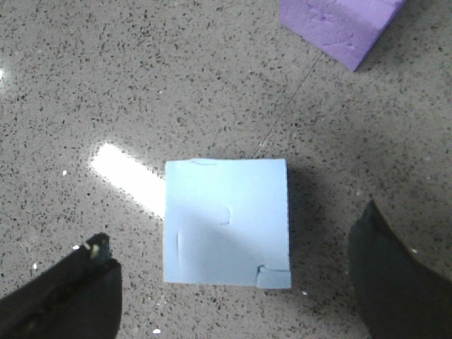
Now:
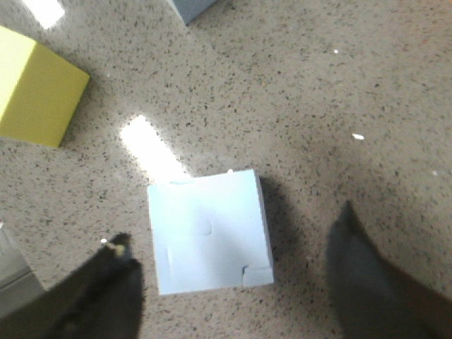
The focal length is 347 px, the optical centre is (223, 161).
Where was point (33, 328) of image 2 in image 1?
on the gripper
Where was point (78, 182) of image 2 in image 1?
out of view
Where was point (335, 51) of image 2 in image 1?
out of view
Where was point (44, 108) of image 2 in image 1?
out of view
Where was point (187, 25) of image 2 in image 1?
out of view
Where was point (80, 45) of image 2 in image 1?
out of view
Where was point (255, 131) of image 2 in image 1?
[21, 25]
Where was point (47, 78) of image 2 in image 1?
out of view
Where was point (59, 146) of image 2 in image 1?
out of view
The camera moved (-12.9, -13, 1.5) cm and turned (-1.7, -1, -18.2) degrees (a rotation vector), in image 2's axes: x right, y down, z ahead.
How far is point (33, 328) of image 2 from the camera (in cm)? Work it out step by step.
Match in image 1: it moves with the camera, so can't triangulate
Depth by eye ≈ 6.7 cm
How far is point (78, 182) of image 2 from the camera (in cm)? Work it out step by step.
Match in image 1: out of view, so can't triangulate
Depth by eye ≈ 25.9 cm
